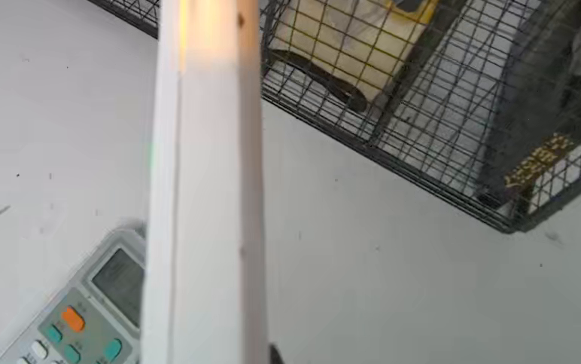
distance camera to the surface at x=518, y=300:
327 millimeters
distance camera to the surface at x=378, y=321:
306 millimeters
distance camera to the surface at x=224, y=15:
74 millimeters
